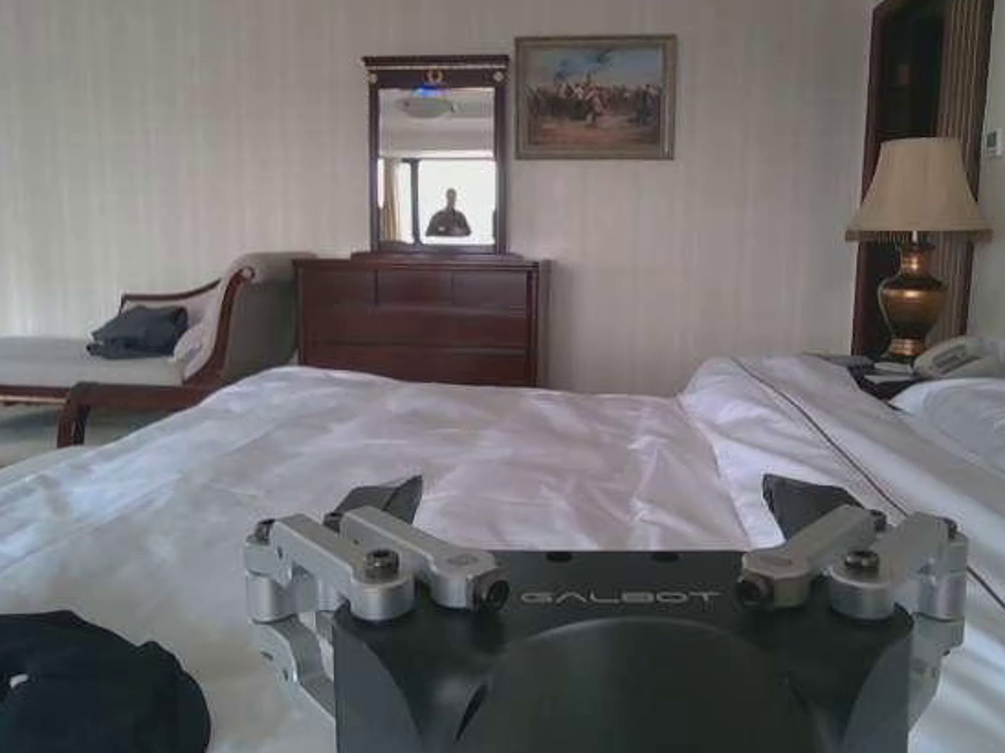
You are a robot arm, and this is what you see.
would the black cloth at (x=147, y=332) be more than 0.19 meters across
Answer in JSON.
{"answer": true}
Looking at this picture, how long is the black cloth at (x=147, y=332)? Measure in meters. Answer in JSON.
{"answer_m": 0.41}
